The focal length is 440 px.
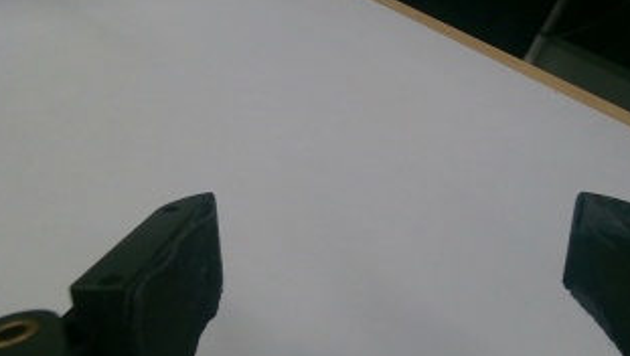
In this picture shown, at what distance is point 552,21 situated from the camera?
1.469 metres

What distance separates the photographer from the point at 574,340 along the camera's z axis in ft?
0.590

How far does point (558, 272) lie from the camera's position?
21.1cm

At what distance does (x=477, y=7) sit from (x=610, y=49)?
529 mm

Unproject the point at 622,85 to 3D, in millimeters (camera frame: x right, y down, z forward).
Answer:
(1077, -324, 1452)

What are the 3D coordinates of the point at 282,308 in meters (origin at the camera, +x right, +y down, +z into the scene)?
(-0.012, 0.050, 0.169)

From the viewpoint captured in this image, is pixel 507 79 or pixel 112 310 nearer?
pixel 112 310

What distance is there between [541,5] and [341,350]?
1784 mm

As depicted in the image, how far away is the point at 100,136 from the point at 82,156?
0.016 metres

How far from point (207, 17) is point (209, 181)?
0.187 metres

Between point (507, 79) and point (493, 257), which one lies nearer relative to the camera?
point (493, 257)

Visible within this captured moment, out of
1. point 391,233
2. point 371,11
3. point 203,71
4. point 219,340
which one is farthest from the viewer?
point 371,11

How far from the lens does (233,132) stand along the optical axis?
245 mm

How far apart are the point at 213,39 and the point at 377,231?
196mm

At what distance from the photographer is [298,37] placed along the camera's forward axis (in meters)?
0.354

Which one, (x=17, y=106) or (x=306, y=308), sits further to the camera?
(x=17, y=106)

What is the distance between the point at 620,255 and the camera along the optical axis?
74 millimetres

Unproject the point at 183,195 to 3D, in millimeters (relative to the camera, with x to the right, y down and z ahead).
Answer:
(-59, 8, 203)

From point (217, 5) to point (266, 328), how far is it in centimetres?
29.2

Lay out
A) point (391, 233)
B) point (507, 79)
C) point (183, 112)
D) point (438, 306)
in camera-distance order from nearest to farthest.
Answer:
point (438, 306) → point (391, 233) → point (183, 112) → point (507, 79)

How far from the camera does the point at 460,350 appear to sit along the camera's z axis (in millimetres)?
167

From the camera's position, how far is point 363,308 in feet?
0.573

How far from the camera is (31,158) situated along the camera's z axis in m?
0.203
